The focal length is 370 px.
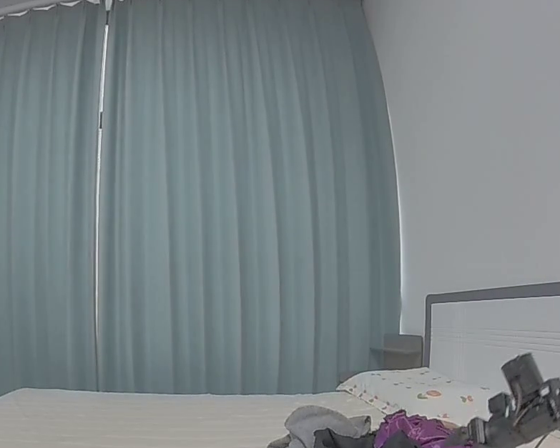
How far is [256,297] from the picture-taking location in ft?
6.47

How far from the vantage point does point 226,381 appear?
1829 millimetres

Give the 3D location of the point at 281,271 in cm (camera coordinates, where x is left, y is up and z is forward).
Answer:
(-1.1, -25.3, 203.7)

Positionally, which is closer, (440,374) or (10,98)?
(440,374)

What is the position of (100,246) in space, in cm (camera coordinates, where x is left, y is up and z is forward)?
(94.7, -8.3, 185.0)

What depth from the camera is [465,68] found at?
1.63 meters

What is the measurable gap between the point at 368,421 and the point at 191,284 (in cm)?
127.8

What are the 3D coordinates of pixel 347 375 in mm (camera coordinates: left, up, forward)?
(-402, -806, 1976)

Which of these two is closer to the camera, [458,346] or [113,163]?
[458,346]

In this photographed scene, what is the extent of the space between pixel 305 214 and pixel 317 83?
2.741 ft

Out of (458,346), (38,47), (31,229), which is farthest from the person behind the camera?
(38,47)

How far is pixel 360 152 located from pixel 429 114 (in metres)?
0.48

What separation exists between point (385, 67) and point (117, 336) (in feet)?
7.40

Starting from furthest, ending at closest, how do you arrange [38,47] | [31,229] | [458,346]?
[38,47] > [31,229] > [458,346]

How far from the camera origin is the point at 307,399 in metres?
1.45

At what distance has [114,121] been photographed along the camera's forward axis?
2.04 metres

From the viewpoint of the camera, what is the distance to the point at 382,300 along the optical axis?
2.14m

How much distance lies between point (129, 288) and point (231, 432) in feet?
3.76

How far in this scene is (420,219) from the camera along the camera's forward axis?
202.1cm

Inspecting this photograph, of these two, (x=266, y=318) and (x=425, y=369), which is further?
(x=266, y=318)

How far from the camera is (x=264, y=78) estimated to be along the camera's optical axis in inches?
90.38

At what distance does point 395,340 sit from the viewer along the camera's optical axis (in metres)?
2.01

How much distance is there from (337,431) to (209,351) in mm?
1216
